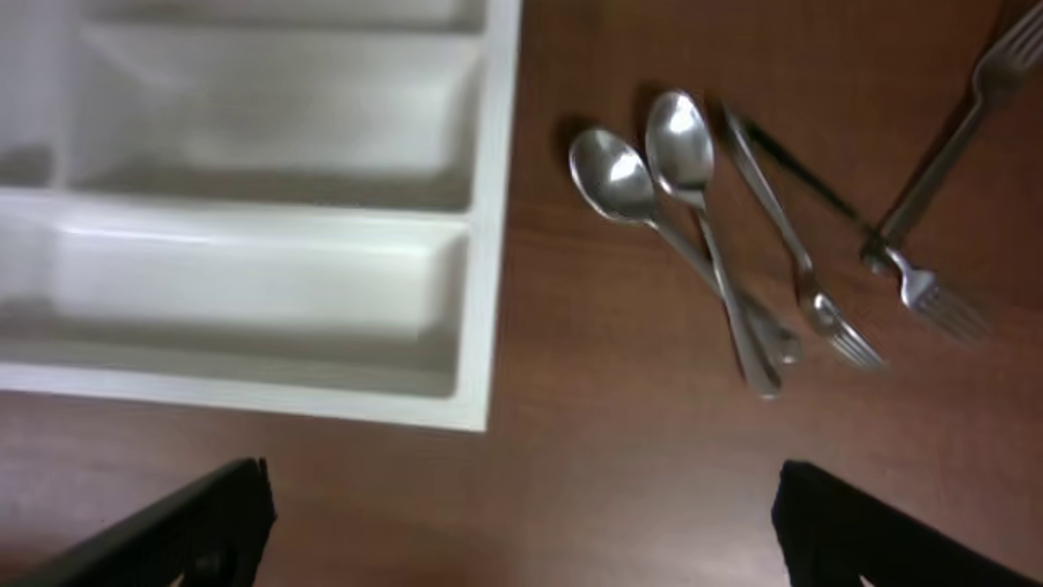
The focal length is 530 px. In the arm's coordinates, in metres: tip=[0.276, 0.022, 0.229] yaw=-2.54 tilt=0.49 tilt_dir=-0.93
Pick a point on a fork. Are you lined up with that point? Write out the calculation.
Fork: pixel (1012, 56)
Going straight down, the gripper lands at: (526, 369)
Gap right in the picture ≈ 0.305 m
Gap up in the picture ≈ 0.198 m
Picture right, in the arm's axes = (cos(yaw), sin(yaw)) = (cos(-2.54), sin(-2.54)) = (-0.824, -0.566)
Picture up, in the arm's axes = (-sin(yaw), cos(yaw)) = (0.566, -0.824)
Move = gap right × picture right + gap up × picture up = 0.305 × (-0.824, -0.566) + 0.198 × (0.566, -0.824) = (-0.139, -0.336) m
New position = tip + move = (0.276, 0.022) + (-0.139, -0.336) = (0.137, -0.314) m
Distance to move = √((-0.139)² + (-0.336)²) = 0.364 m
Lined up (within 0.02 m)? 0.364 ≥ 0.02, so no
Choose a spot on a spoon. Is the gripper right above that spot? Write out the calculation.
Spoon: pixel (610, 172)
Going straight down, the gripper lands at: (526, 369)
Gap right in the picture ≈ 0.052 m
Gap up in the picture ≈ 0.123 m
Picture right, in the arm's axes = (cos(yaw), sin(yaw)) = (cos(-2.54), sin(-2.54)) = (-0.824, -0.566)
Picture up, in the arm's axes = (-sin(yaw), cos(yaw)) = (0.566, -0.824)
Move = gap right × picture right + gap up × picture up = 0.052 × (-0.824, -0.566) + 0.123 × (0.566, -0.824) = (0.027, -0.131) m
New position = tip + move = (0.276, 0.022) + (0.027, -0.131) = (0.303, -0.109) m
Distance to move = √(0.027² + (-0.131)²) = 0.134 m
Lined up (within 0.02 m)? 0.134 ≥ 0.02, so no
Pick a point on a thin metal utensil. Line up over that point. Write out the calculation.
Thin metal utensil: pixel (827, 320)
Going straight down, the gripper lands at: (526, 369)
Gap right in the picture ≈ 0.188 m
Gap up in the picture ≈ 0.031 m
Picture right, in the arm's axes = (cos(yaw), sin(yaw)) = (cos(-2.54), sin(-2.54)) = (-0.824, -0.566)
Picture up, in the arm's axes = (-sin(yaw), cos(yaw)) = (0.566, -0.824)
Move = gap right × picture right + gap up × picture up = 0.188 × (-0.824, -0.566) + 0.031 × (0.566, -0.824) = (-0.137, -0.132) m
New position = tip + move = (0.276, 0.022) + (-0.137, -0.132) = (0.139, -0.110) m
Distance to move = √((-0.137)² + (-0.132)²) = 0.190 m
Lined up already (within 0.02 m)? 0.190 ≥ 0.02, so no
